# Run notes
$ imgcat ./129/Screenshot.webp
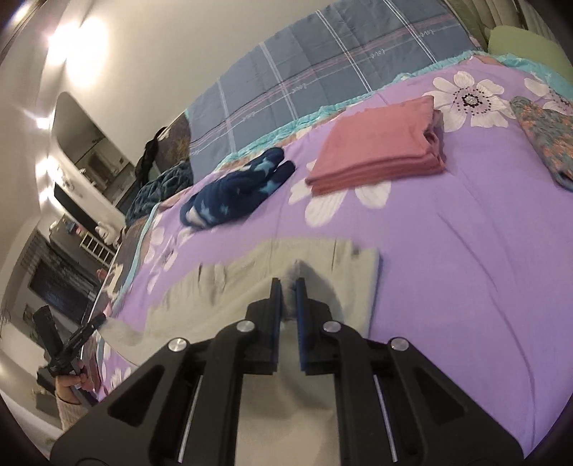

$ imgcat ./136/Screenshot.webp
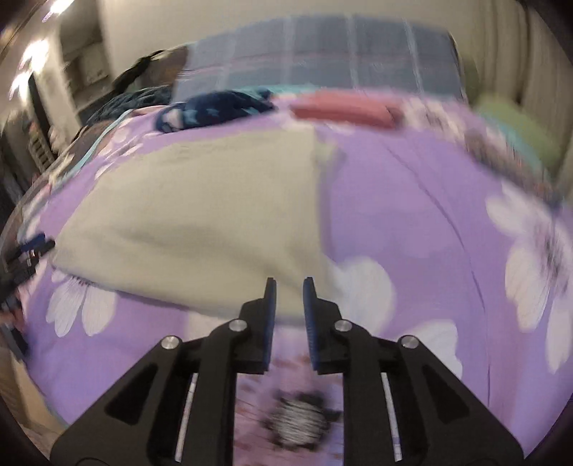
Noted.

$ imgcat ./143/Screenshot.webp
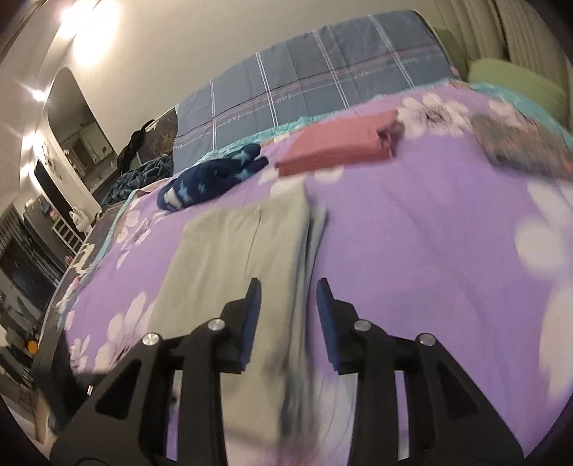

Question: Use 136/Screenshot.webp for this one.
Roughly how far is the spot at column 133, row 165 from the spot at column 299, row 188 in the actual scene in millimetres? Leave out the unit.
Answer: 376

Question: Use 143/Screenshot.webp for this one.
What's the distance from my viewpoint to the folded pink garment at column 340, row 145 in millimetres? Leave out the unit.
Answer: 330

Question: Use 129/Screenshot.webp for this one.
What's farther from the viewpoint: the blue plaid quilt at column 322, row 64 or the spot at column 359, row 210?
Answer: blue plaid quilt at column 322, row 64

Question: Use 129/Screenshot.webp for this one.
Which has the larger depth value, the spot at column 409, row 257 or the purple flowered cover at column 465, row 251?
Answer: spot at column 409, row 257

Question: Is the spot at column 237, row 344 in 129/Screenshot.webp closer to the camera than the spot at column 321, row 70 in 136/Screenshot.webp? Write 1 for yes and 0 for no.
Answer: 1

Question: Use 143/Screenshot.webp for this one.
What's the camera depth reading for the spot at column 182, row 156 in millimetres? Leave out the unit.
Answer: 1022

